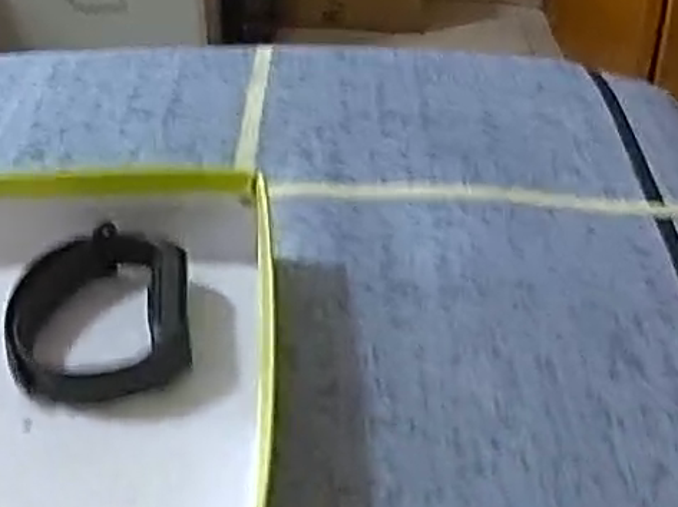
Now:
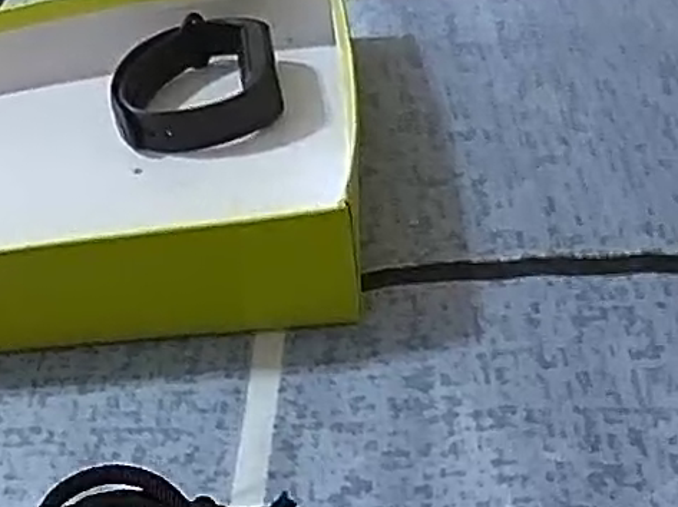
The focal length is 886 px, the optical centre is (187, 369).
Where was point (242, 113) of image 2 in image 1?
[146, 373]
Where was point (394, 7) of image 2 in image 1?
[328, 222]
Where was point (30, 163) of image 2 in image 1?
out of view
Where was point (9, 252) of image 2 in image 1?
out of view
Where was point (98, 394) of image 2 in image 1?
out of view
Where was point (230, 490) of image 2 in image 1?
out of view
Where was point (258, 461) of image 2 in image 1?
out of view
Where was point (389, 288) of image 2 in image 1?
out of view
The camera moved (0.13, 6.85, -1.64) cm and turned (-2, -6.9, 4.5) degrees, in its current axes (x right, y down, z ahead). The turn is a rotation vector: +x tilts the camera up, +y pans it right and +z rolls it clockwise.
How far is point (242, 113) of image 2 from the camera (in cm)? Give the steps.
In image 1: (146, 373)
Lens distortion: too large to triangulate
Depth by eye ≈ 25.1 cm
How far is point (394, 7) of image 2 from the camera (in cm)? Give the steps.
In image 1: (328, 222)
Lens distortion: too large to triangulate
Depth by eye ≈ 30.3 cm
